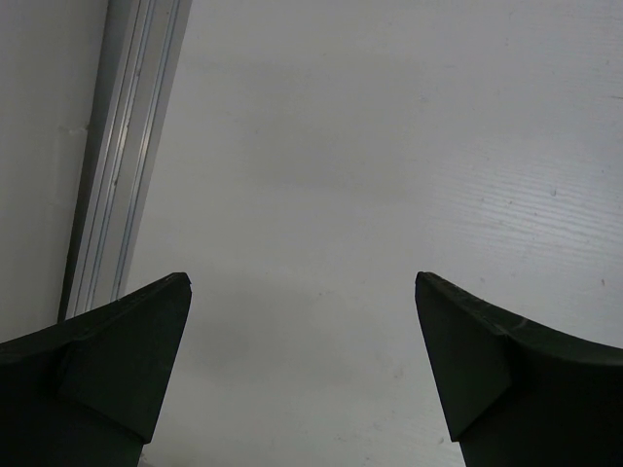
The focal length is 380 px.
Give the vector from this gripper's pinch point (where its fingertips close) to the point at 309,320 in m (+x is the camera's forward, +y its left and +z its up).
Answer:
(0.196, -0.001, -0.058)

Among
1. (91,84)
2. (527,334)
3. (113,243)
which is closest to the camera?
(527,334)

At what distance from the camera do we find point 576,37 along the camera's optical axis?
0.307m

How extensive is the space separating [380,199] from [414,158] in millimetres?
46

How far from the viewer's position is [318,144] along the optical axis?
0.350 meters

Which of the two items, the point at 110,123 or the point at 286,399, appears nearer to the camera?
the point at 286,399

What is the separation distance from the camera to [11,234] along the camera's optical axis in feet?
1.277

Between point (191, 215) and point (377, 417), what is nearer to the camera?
point (377, 417)

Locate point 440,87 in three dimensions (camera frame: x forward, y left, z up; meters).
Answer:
(0.329, -0.110, 0.132)

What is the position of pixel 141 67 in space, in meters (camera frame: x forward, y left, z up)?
(0.406, 0.186, 0.184)

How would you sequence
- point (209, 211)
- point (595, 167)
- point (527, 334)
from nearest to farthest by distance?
1. point (527, 334)
2. point (595, 167)
3. point (209, 211)

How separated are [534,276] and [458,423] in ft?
0.803

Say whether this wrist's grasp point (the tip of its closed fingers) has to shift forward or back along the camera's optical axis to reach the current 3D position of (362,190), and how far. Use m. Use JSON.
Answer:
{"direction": "forward", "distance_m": 0.190}

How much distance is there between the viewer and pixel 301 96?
0.355m

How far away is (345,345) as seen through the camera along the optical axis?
33.8 centimetres

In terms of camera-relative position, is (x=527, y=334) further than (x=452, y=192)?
No

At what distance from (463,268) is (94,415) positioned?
0.956ft

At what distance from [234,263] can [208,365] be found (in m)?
0.102

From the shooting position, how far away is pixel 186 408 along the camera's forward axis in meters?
0.369

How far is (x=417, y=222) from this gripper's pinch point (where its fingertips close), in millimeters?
205

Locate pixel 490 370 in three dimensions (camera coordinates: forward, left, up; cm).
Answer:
(8.6, -4.0, -3.0)

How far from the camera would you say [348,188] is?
0.342 metres

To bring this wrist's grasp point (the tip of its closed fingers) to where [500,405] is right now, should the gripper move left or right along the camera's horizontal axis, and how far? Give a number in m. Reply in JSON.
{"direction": "right", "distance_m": 0.046}

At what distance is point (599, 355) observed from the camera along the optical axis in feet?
0.212

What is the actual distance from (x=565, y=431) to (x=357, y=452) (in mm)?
311

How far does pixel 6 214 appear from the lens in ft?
1.249

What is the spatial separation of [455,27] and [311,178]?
0.591ft
